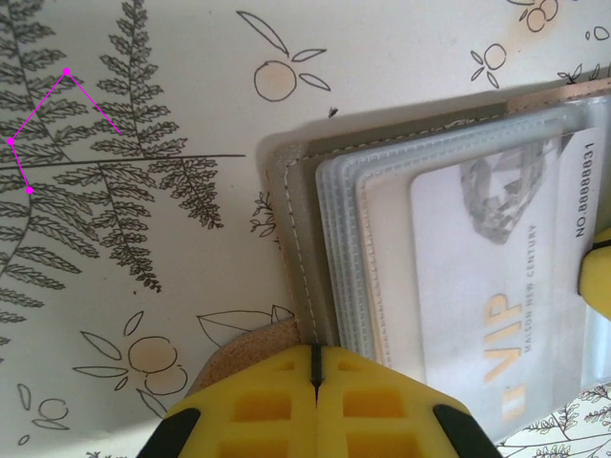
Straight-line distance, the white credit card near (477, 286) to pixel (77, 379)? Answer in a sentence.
The direct distance between the white credit card near (477, 286) and pixel (77, 379) works out to 9.5 centimeters.

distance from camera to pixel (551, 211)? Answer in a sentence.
The depth of pixel (551, 211) is 9.0 centimeters.

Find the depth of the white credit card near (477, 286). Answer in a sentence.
The white credit card near (477, 286) sits 9.0 centimeters from the camera.

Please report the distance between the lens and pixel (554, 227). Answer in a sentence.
Pixel (554, 227) lies at roughly 9.2 centimeters from the camera.

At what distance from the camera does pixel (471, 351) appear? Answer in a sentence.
The distance between the camera and pixel (471, 351) comes out to 9.5 centimeters.

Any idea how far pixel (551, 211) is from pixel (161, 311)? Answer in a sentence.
A straight line from pixel (551, 211) to pixel (161, 311) would be 9.5 centimeters long.

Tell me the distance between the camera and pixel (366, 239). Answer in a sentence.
Pixel (366, 239) has a depth from the camera of 7.8 centimeters.

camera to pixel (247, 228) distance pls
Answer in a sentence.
Measured from the camera, pixel (247, 228) is 8.2 centimeters away.

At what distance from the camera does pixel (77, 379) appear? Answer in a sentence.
The distance from the camera to pixel (77, 379) is 8.3 centimeters.

